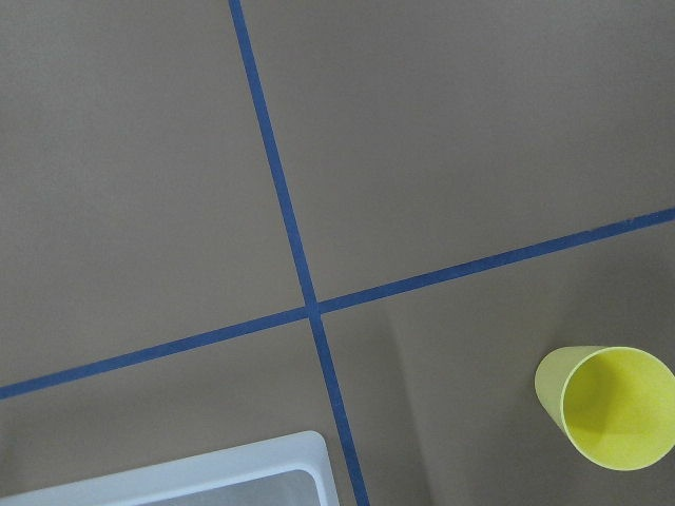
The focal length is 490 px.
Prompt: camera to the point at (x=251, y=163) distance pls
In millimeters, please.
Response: Somewhere near 417 mm.

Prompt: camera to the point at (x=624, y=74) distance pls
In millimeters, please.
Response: Somewhere near 401 mm.

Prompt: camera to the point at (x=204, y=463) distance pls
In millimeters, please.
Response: Somewhere near 373 mm.

